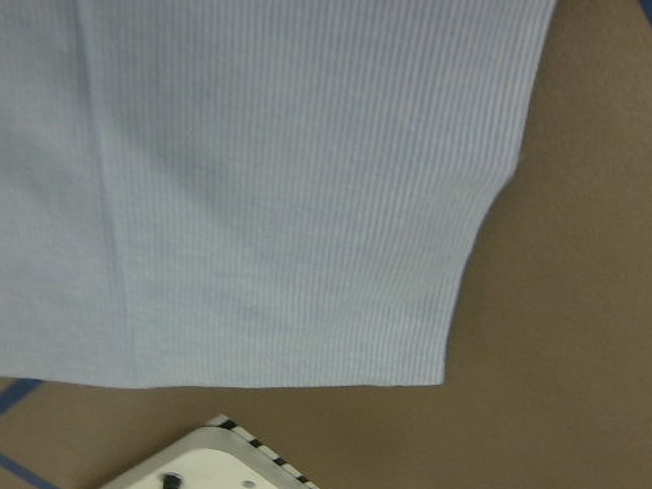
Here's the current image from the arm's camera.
Comparing how far the surface at column 278, row 119 and the surface at column 467, row 424 are from the camera, the nearer is the surface at column 278, row 119.
From the lens, the surface at column 323, row 263 is about two hundred fifty millimetres away.
From where the picture was taken, the surface at column 356, row 27 is about two hundred millimetres away.
The Euclidean distance from the surface at column 323, row 263 to the surface at column 14, row 377 measures one hundred seventy-five millimetres.
For the surface at column 316, row 140 versus the surface at column 14, row 377, the deeper object is the surface at column 14, row 377.
From the lens, the surface at column 354, row 372 is about two hundred ninety-two millimetres away.
